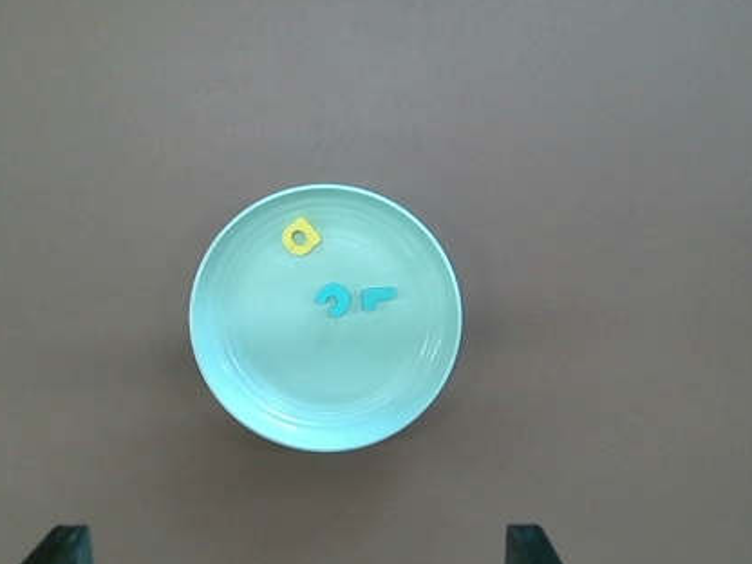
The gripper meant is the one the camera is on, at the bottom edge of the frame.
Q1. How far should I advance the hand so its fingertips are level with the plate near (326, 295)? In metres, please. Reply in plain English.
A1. The fingertips would draw even with the plate near (326, 295) after a forward move of 0.363 m.

